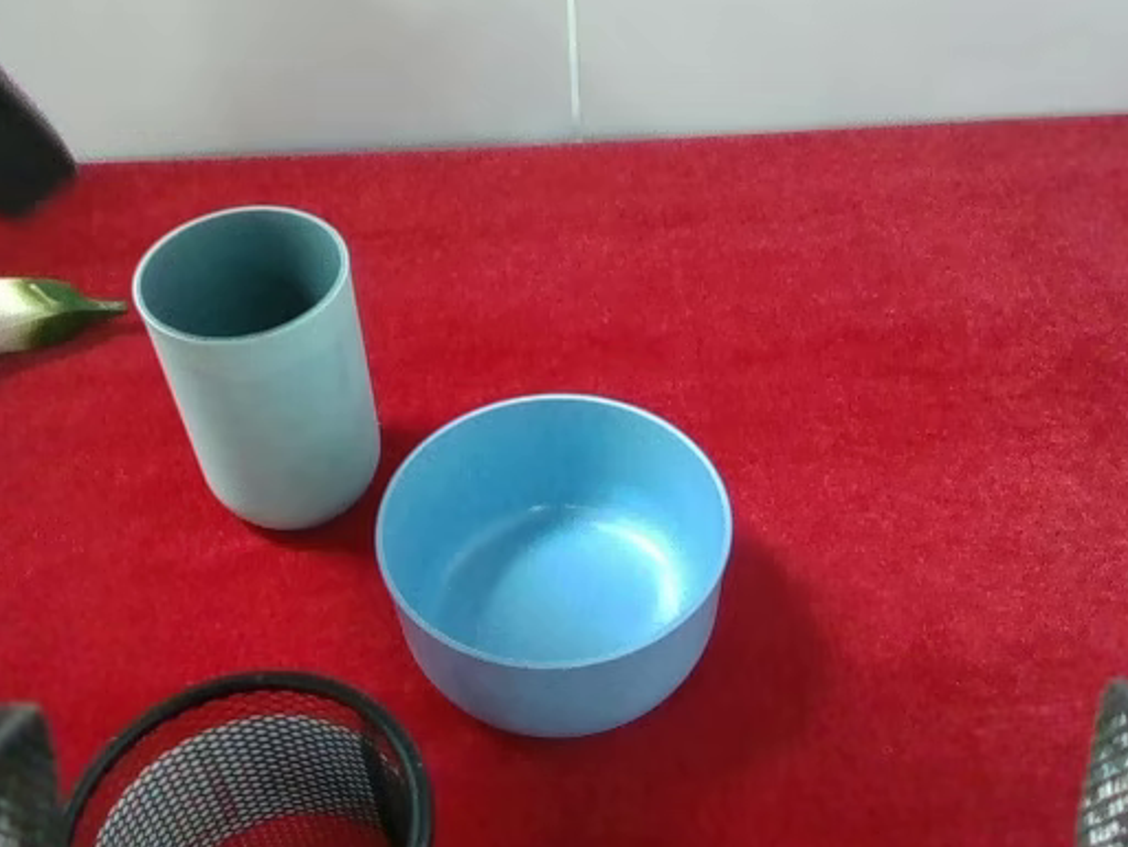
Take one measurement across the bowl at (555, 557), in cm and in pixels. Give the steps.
True size ≈ 11.0 cm
Edges: (554, 394), (554, 735)
Size in pixels = 735 − 394 = 341 px
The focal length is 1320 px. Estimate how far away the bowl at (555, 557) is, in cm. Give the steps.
Distance from the camera = focal length × true size / size in pixels = 1320 × 11.0 / 341 = 42.6 cm
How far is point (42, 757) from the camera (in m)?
0.11
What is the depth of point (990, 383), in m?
0.50
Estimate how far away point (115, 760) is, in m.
0.31
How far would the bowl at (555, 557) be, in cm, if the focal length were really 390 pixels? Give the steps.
Distance from the camera = focal length × true size / size in pixels = 390 × 11.0 / 341 = 12.6 cm
